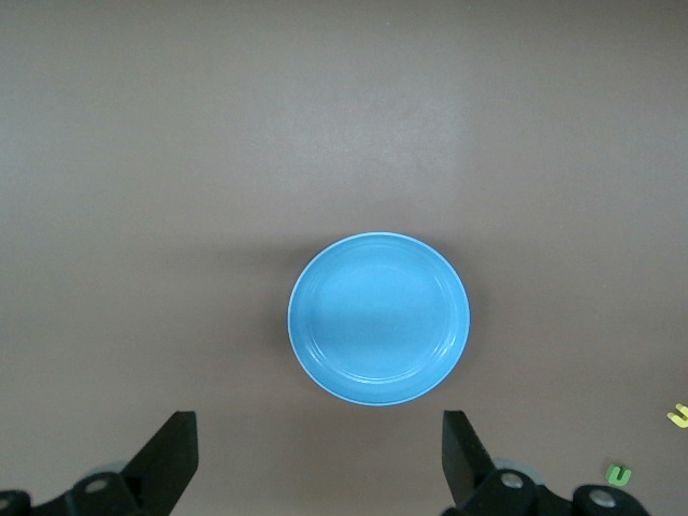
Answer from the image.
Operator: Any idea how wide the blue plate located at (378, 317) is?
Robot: 0.197 m
